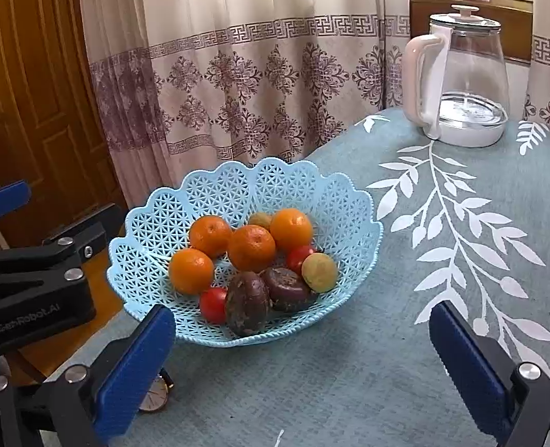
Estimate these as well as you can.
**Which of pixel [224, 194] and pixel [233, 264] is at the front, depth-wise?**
pixel [233, 264]

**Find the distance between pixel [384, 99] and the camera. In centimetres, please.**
66.9 cm

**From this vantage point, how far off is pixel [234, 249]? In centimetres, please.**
26.1 cm

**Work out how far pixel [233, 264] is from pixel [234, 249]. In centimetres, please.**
1.4 cm

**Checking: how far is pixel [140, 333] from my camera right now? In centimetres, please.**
9.2 cm

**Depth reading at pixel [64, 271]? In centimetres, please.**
9.8 cm

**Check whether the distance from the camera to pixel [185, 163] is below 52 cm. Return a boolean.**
false

